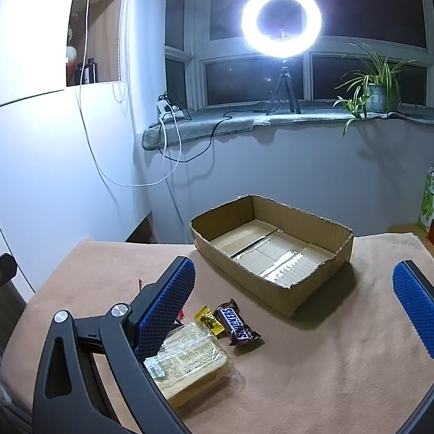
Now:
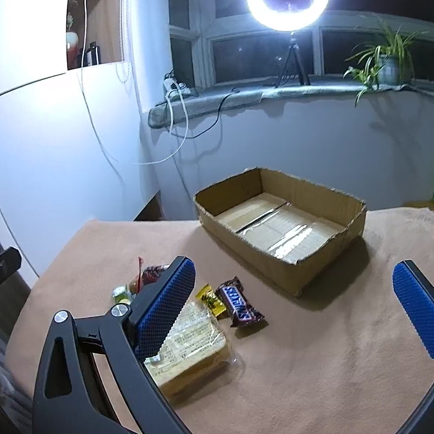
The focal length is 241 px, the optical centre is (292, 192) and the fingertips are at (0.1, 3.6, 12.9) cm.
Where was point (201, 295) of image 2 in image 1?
[200, 315]
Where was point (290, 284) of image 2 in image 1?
[284, 307]
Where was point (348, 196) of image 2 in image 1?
[336, 225]
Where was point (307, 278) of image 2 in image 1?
[300, 301]
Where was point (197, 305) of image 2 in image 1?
[198, 326]
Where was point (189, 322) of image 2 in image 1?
[191, 341]
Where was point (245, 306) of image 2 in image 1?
[242, 327]
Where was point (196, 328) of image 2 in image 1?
[199, 346]
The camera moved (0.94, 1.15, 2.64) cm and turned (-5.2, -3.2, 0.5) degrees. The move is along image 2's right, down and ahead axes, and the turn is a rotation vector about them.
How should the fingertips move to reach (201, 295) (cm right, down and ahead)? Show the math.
Same point in image 1: (200, 315)
Lens distortion: too large to triangulate
Depth by eye ~ 27.8 cm
Right of the camera ~ -11.9 cm
Down from the camera ~ 13.5 cm
Offset = (right, down, depth) - fingertips = (-11.9, 13.5, 27.8) - (0.1, 3.6, 12.9) = (-12.0, 9.9, 14.9) cm
Would the fingertips close on that exact spot? no
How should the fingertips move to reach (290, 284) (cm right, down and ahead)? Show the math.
Same point in image 1: (284, 307)
Lens distortion: too large to triangulate
Depth by eye ~ 27.1 cm
Right of the camera ~ -0.2 cm
Down from the camera ~ 11.0 cm
Offset = (right, down, depth) - fingertips = (-0.2, 11.0, 27.1) - (0.1, 3.6, 12.9) = (-0.3, 7.4, 14.2) cm
Would the fingertips close on that exact spot? no
